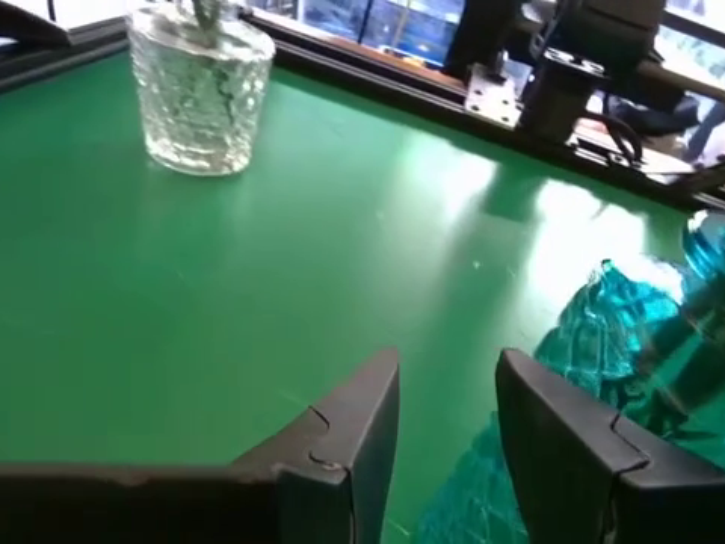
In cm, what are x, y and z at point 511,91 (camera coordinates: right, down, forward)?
(16.4, -19.9, 52.7)

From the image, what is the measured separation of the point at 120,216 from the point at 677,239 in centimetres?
42.4

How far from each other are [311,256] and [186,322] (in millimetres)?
79

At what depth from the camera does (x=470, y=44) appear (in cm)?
69.7

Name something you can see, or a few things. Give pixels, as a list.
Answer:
- blue vase (684, 348)

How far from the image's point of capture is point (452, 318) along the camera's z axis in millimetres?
259

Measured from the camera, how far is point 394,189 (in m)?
0.354

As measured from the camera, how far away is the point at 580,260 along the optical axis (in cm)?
33.6

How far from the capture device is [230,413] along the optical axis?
0.189 metres

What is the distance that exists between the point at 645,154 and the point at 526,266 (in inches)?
10.62

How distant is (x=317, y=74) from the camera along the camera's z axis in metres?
0.488

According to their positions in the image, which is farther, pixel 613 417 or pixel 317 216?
pixel 317 216

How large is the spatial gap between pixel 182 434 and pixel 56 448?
38mm

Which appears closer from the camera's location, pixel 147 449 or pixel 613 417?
pixel 613 417

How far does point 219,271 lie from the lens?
24.7cm

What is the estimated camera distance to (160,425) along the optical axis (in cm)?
18.0

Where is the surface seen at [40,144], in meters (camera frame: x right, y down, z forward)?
(-0.183, -0.073, 0.292)

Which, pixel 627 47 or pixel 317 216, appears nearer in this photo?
pixel 317 216
